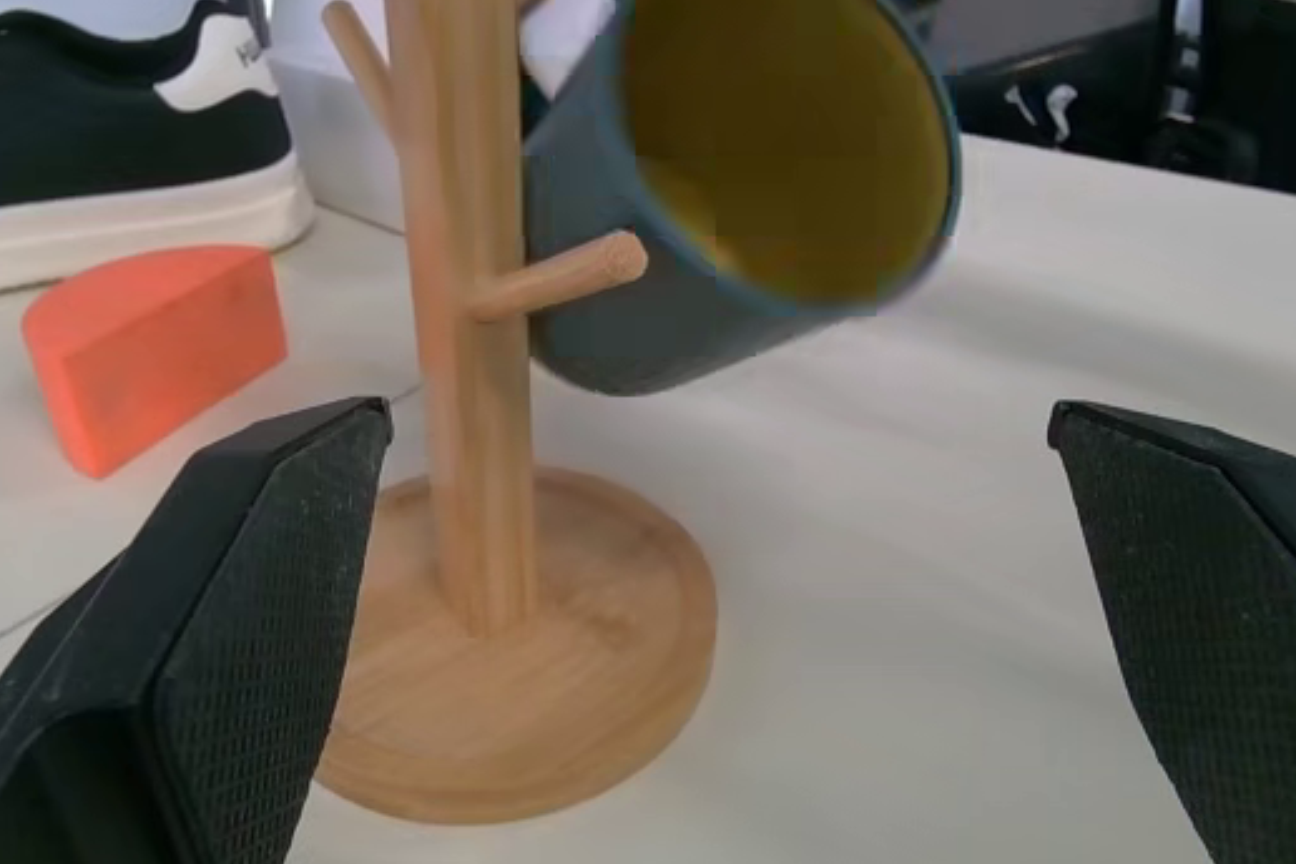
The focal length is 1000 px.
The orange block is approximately 6.3 centimeters in width.
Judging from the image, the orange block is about 9.2 centimeters long.
